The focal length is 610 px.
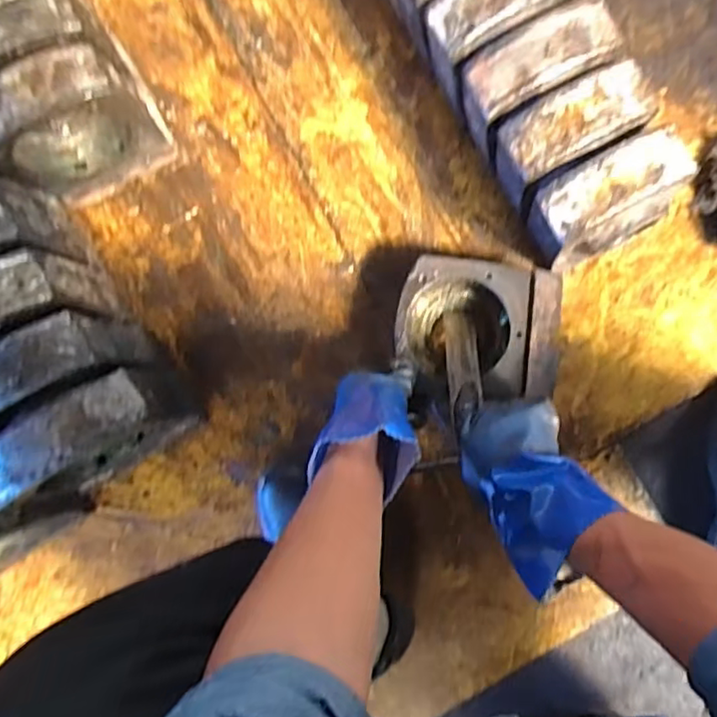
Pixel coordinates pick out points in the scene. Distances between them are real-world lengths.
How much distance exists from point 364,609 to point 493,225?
1.704ft

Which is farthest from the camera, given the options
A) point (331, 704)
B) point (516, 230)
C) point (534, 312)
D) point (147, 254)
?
point (147, 254)

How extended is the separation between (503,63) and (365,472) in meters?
0.429

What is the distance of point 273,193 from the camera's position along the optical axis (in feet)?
2.739

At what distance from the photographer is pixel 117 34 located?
851 mm

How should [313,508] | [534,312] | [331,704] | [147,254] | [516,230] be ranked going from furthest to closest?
1. [147,254]
2. [516,230]
3. [534,312]
4. [313,508]
5. [331,704]

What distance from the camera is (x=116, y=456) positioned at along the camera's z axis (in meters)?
0.800

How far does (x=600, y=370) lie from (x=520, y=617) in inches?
12.85

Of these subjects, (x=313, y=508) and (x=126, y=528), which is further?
(x=126, y=528)

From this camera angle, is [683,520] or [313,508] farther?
[683,520]

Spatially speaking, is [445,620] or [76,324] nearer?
[76,324]

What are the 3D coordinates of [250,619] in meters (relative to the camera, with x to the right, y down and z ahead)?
(-0.061, 0.161, 0.408)

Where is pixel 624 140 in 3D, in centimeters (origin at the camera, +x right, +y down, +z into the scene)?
(27.3, -22.3, 57.7)

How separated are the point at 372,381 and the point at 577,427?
11.16 inches

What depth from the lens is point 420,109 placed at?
0.801 m

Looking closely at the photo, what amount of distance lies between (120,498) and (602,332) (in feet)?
2.096

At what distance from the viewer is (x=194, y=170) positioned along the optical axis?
0.844 metres

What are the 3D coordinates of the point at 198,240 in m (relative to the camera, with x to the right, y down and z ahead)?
(-0.196, -0.155, 0.849)

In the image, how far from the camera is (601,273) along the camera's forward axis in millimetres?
742

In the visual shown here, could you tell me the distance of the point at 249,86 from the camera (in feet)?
2.760

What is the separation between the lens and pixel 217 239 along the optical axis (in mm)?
845

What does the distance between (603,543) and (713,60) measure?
663 millimetres

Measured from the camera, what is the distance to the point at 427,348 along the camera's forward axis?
2.525 ft
